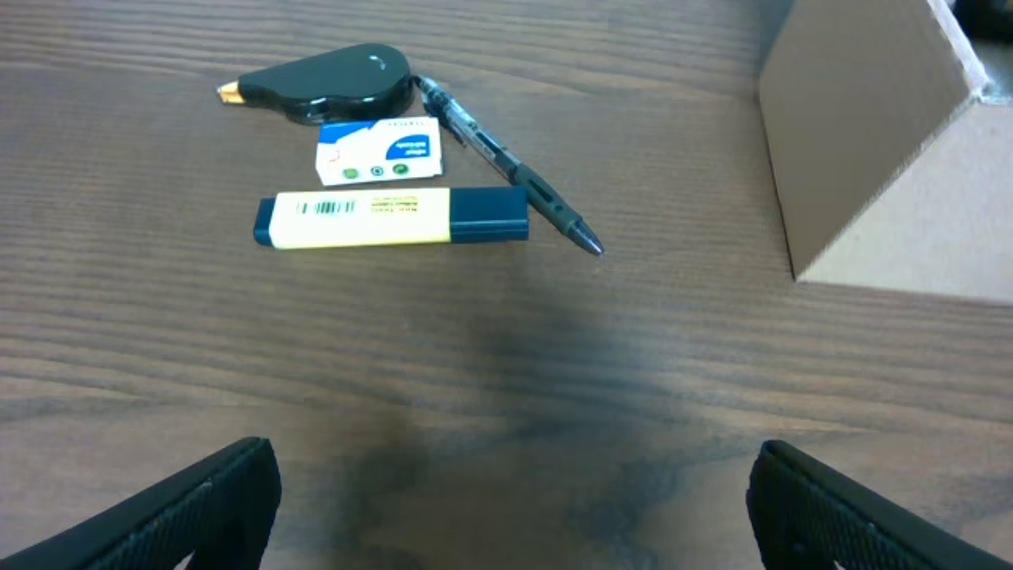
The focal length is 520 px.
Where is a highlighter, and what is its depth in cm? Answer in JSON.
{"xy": [345, 219], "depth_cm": 21.5}
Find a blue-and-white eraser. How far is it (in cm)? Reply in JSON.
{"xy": [371, 151], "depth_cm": 23.3}
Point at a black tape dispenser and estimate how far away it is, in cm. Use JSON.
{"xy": [345, 84], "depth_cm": 25.3}
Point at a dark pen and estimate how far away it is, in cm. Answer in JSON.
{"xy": [445, 108], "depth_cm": 25.9}
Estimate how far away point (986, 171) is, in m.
0.160
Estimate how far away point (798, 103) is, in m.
0.228
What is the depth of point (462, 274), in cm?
22.0
